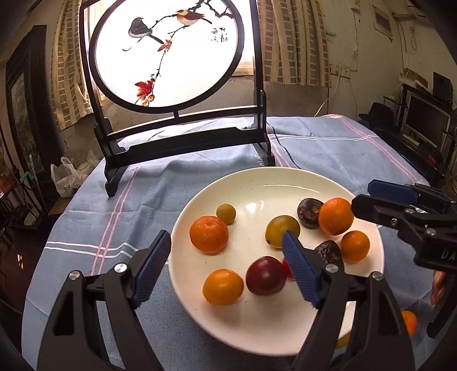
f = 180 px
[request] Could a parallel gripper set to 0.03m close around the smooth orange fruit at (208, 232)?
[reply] No
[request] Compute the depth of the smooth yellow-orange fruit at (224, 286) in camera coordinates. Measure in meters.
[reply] About 0.137m
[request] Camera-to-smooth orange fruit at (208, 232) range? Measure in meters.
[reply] About 0.182m
